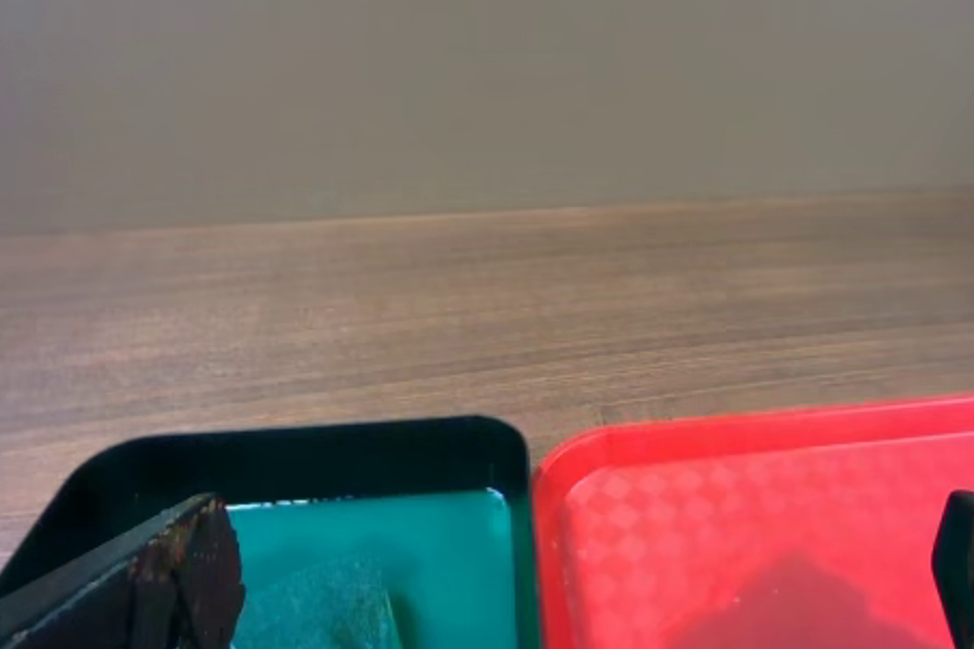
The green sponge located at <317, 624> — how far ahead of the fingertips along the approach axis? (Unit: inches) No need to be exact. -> 4in
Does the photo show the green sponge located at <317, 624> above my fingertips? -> no
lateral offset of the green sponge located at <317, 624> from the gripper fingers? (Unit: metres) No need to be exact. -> left: 0.10m
